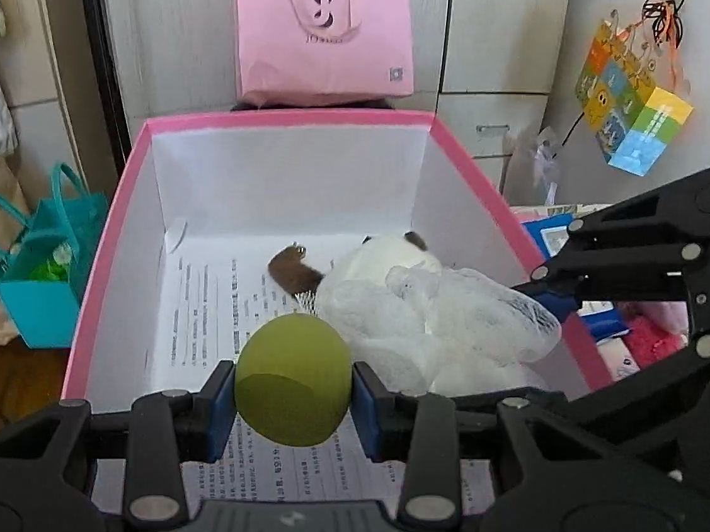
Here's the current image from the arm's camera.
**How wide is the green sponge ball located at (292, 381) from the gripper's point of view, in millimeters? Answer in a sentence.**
From the image, the width of the green sponge ball located at (292, 381) is estimated at 33 mm.

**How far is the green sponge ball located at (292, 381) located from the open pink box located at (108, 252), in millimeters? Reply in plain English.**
Straight-line distance, the green sponge ball located at (292, 381) to the open pink box located at (108, 252): 126 mm.

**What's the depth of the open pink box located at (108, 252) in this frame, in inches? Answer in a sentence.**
From the viewpoint of this photo, the open pink box located at (108, 252) is 8.3 in away.

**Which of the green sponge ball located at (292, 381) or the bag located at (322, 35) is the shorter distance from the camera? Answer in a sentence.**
Of the green sponge ball located at (292, 381) and the bag located at (322, 35), nearest the camera position is the green sponge ball.

